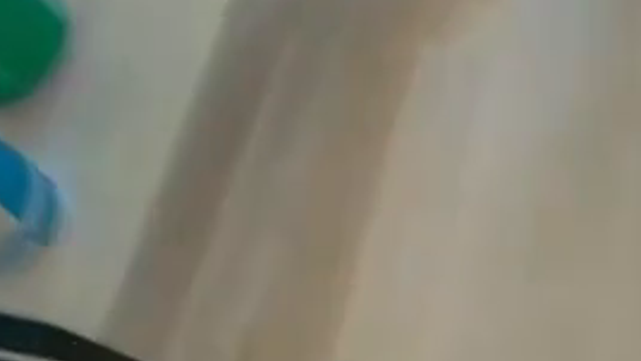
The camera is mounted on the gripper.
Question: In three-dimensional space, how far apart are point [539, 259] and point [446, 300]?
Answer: 58 mm

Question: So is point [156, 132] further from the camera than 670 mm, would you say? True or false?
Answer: false

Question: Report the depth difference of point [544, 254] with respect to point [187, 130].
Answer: 73 mm

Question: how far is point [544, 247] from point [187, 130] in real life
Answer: 204 mm

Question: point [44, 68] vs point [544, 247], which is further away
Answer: point [544, 247]

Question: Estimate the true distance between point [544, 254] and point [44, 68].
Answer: 262 mm

